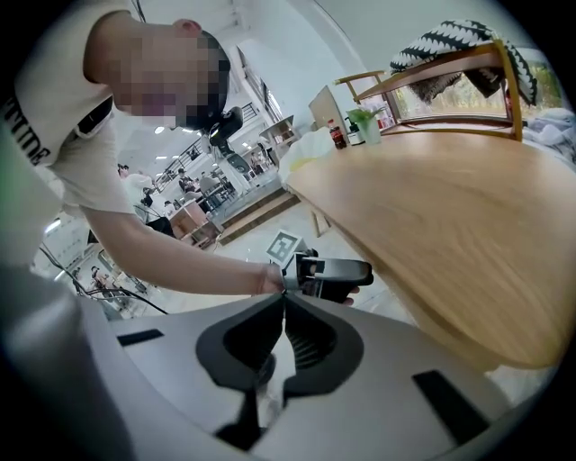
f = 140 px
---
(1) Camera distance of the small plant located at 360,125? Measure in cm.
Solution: Roughly 39.7 centimetres from the viewpoint.
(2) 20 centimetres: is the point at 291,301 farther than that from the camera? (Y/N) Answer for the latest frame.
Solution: N.
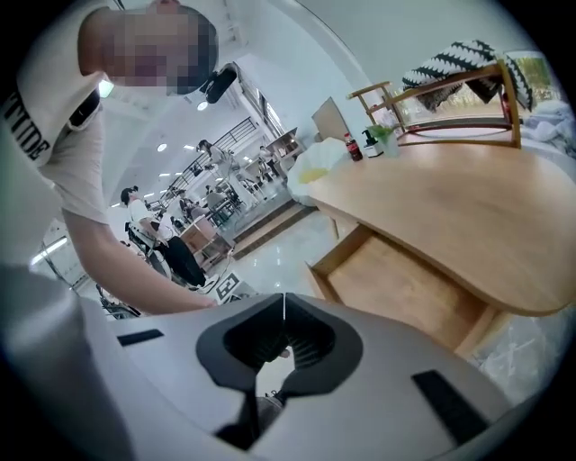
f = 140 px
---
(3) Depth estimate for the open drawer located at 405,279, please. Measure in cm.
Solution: Somewhere near 21.2 centimetres.
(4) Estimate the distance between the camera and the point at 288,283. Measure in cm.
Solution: It's 98.3 centimetres away.
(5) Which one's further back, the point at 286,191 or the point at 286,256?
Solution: the point at 286,191
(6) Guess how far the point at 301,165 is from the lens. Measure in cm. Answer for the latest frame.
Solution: Maybe 175.3 centimetres.
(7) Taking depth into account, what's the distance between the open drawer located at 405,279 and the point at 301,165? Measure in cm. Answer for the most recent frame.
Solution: That's roughly 180.0 centimetres.
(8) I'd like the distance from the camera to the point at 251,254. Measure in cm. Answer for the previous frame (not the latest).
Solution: About 126.4 centimetres from the camera.
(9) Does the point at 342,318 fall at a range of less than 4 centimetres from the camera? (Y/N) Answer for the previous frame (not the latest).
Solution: N.
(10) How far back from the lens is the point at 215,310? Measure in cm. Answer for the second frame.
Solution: The camera is 7.1 centimetres from the point at 215,310.
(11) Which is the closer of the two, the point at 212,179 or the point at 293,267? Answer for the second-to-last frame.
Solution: the point at 293,267
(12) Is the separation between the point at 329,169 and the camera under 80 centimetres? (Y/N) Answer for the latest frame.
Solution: N.
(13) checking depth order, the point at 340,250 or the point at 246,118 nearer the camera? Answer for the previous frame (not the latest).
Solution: The nearer one is the point at 340,250.
